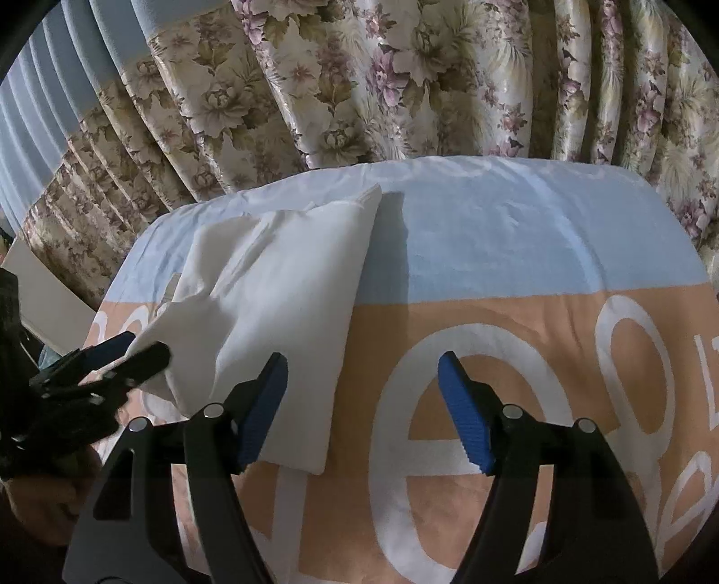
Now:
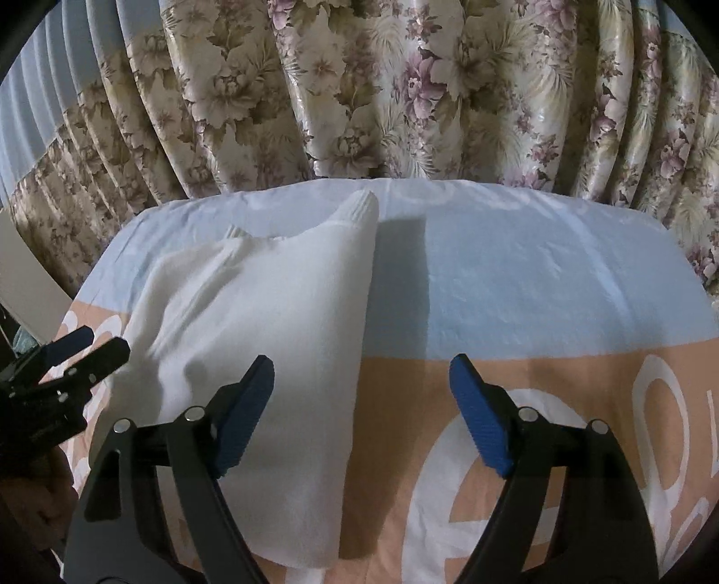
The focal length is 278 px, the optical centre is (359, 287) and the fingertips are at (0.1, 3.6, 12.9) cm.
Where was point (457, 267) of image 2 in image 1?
[419, 231]
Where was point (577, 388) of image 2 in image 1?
[534, 327]
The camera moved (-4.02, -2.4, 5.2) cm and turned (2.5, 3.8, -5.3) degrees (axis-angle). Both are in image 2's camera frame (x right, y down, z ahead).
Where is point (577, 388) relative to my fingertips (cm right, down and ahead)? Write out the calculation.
Match in image 1: (534, 327)
Lens distortion: too large to triangulate
Depth by eye ≈ 15.2 cm
Right of the camera ≈ 16.5 cm
Down from the camera ≈ 7.7 cm
Offset = (right, down, depth) − fingertips = (16.5, 7.7, 15.2) − (0.1, 3.6, 12.9) = (16.4, 4.1, 2.3) cm
Is that point where the fingertips would close? no
